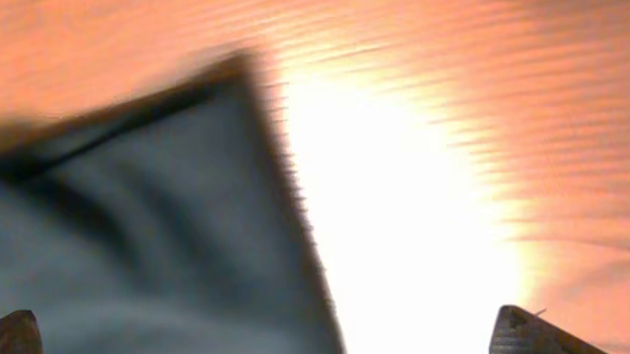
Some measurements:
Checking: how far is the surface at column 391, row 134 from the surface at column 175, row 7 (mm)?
~101 millimeters

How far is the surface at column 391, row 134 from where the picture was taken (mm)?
~192 millimeters

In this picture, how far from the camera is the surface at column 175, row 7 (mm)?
~179 millimeters

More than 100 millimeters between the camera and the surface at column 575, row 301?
yes

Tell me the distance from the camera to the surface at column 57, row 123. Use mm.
~203 millimeters

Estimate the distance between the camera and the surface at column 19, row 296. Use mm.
~221 millimeters

